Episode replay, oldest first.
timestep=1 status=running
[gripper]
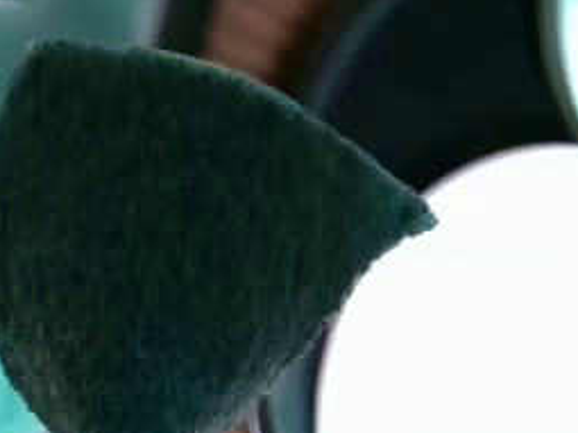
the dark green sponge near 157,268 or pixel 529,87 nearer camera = the dark green sponge near 157,268
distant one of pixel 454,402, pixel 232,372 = pixel 454,402
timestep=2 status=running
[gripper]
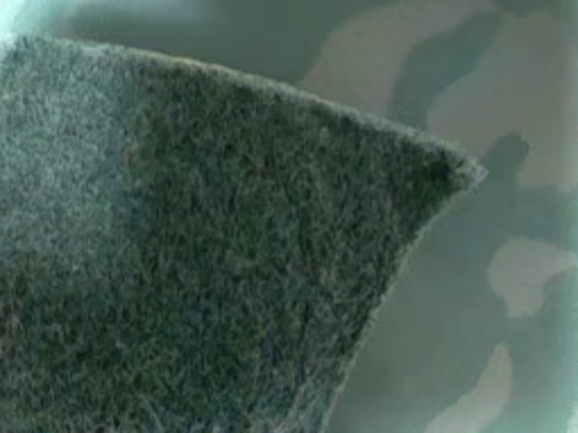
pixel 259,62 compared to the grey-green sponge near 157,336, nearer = the grey-green sponge near 157,336
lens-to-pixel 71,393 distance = 9cm
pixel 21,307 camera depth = 9cm
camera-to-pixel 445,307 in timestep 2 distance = 13cm
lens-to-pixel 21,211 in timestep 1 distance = 9cm
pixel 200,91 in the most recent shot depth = 9cm
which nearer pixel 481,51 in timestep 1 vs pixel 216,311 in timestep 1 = pixel 216,311 in timestep 1
